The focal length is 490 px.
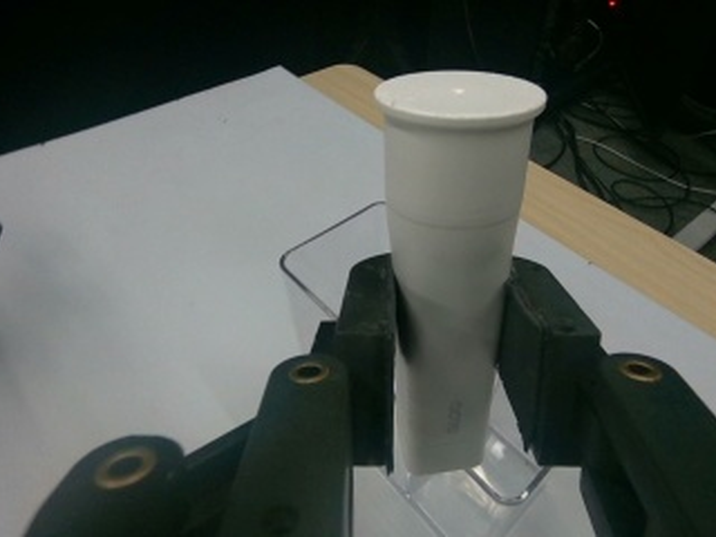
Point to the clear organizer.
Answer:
(314, 269)

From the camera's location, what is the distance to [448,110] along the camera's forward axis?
7.0 centimetres

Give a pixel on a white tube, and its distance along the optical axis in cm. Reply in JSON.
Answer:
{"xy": [455, 269], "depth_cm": 8.4}

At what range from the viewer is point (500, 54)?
4.193 ft

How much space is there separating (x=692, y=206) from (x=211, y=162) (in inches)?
54.08

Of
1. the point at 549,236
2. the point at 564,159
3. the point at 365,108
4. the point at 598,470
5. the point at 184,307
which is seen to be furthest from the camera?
the point at 564,159

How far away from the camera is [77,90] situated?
2.519ft

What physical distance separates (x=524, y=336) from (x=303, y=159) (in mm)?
370

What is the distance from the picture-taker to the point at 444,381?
10.0 centimetres

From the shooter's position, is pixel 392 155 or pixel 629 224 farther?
pixel 629 224

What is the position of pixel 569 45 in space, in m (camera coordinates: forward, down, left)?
(1.570, -0.750, -0.711)

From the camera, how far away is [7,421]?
0.271 meters

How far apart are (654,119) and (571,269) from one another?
1.353m

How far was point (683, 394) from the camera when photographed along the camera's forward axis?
61 mm

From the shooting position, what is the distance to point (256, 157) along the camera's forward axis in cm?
43.0

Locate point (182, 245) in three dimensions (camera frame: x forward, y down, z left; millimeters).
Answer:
(359, -17, 124)

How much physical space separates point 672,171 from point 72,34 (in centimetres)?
152.9

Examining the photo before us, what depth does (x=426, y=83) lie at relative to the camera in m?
0.080

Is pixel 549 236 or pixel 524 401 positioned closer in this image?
pixel 524 401
